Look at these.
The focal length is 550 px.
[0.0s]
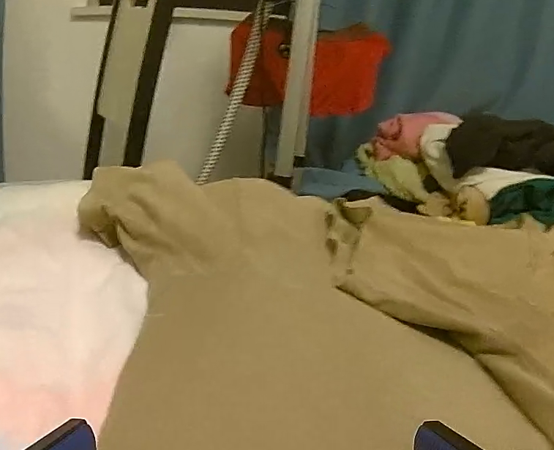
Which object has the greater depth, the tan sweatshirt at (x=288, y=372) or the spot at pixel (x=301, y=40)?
spot at pixel (x=301, y=40)
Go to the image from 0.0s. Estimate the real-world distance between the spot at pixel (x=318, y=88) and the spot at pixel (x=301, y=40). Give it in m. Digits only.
0.220
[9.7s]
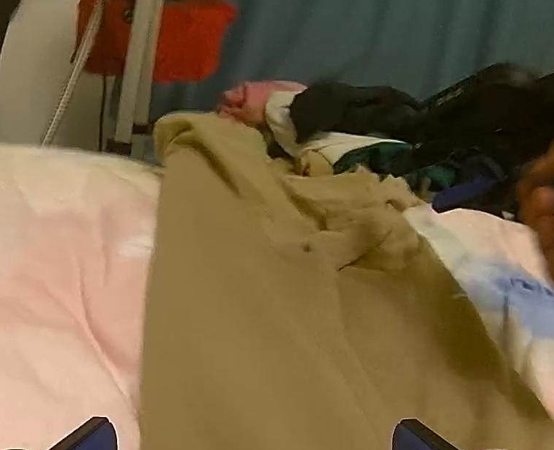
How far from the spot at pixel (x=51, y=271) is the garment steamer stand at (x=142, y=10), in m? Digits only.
0.744
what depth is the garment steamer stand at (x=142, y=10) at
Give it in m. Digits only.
0.933
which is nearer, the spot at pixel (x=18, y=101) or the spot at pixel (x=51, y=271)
spot at pixel (x=51, y=271)
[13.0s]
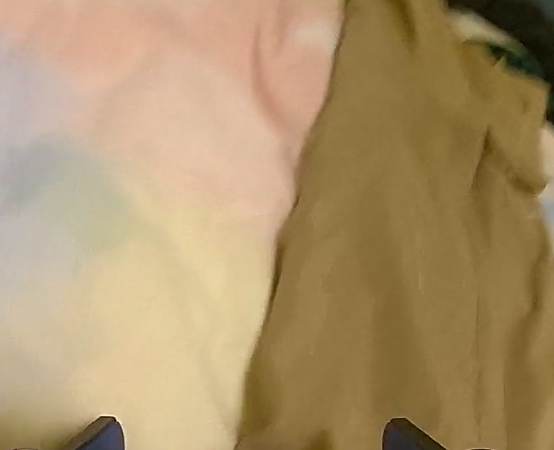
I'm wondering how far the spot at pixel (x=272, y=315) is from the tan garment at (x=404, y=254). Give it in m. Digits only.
0.097
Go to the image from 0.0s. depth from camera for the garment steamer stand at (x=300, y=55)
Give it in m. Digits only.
0.992
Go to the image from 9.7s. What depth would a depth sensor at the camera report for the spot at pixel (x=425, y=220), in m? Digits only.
0.603
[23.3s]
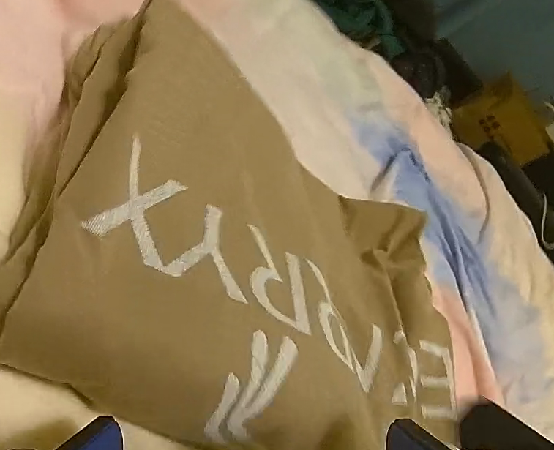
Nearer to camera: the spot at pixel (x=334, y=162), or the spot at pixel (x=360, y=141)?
spot at pixel (x=334, y=162)
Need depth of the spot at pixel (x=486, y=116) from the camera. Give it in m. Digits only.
1.753
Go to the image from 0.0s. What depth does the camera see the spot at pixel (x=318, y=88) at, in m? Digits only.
1.193
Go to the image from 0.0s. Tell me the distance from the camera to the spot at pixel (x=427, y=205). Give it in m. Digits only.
1.246
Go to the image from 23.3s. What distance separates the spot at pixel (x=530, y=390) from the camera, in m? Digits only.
0.551
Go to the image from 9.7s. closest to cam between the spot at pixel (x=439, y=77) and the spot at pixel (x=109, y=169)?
spot at pixel (x=109, y=169)
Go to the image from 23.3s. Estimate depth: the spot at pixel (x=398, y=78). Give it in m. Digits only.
0.697
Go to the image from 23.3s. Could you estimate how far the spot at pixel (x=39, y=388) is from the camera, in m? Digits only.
0.153
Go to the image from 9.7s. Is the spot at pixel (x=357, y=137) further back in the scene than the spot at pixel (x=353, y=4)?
Nope.
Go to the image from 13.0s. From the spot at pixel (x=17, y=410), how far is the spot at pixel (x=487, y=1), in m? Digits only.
1.238
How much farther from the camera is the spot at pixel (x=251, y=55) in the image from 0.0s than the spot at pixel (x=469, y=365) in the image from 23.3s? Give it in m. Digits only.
0.662
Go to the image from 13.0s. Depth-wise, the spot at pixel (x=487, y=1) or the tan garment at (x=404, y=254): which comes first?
tan garment at (x=404, y=254)
